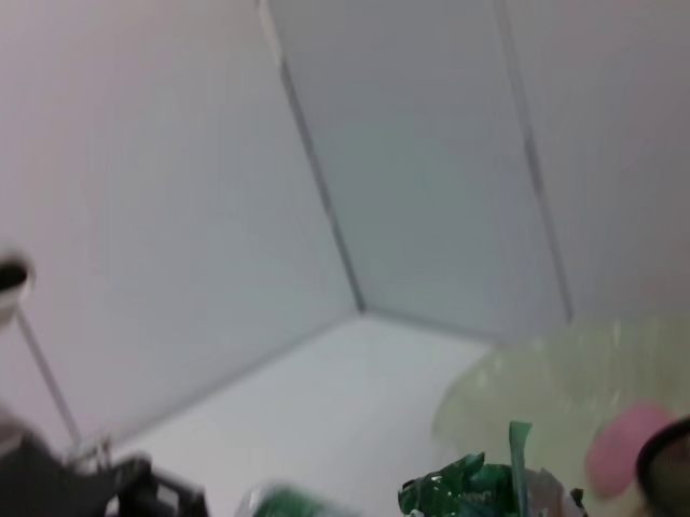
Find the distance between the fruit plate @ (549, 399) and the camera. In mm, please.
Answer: Roughly 537mm from the viewpoint.
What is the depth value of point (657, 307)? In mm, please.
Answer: It's 514mm away.
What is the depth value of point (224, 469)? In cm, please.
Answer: 63.7cm, roughly.
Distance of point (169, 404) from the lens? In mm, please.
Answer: It's roughly 830mm from the lens.
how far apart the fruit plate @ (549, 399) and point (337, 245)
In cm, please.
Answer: Straight line: 44.9cm.
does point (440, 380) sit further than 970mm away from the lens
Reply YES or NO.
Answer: NO.
